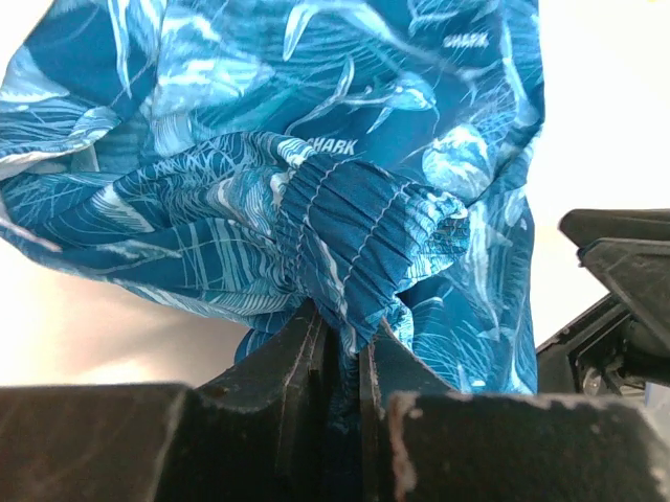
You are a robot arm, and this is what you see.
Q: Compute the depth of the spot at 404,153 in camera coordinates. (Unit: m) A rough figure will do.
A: 0.25 meters.
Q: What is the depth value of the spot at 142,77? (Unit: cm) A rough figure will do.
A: 20 centimeters.
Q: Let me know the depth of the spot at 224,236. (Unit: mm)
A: 152 millimeters.
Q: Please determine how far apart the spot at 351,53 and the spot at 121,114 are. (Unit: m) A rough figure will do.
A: 0.12 meters.
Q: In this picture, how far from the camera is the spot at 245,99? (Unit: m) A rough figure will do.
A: 0.22 meters.
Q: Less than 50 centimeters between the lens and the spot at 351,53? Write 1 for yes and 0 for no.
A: 1
